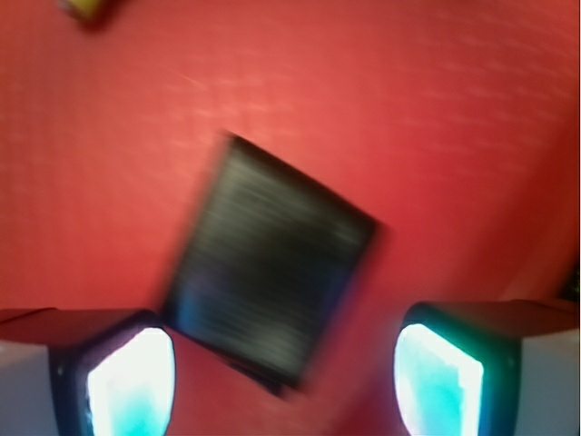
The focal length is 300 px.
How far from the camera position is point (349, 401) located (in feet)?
0.306

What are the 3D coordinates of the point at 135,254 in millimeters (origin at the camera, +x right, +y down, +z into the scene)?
(-44, 10, 92)

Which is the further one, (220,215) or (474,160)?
(474,160)

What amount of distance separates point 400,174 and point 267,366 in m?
0.067

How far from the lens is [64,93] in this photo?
0.296ft

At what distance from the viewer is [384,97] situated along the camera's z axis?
90 mm

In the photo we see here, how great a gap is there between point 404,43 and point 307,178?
0.195ft

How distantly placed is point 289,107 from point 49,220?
0.275 ft

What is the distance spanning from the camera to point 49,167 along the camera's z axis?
0.299 ft

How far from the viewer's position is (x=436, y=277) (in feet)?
0.302

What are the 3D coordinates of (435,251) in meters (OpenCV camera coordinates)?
(0.050, 0.009, 0.092)

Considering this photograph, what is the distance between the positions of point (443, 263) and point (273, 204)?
0.199 ft

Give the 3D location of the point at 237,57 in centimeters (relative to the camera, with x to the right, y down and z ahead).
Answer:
(-1.2, -5.0, 9.0)

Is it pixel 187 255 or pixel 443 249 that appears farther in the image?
pixel 443 249

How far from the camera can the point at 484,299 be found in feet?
0.302

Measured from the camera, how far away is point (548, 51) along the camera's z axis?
0.089 m

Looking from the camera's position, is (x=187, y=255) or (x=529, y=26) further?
(x=529, y=26)

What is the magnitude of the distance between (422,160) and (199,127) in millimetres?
69

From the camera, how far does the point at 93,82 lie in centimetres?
9.0

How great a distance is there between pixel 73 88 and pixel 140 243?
0.178 feet

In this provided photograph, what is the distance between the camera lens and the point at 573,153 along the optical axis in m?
0.090
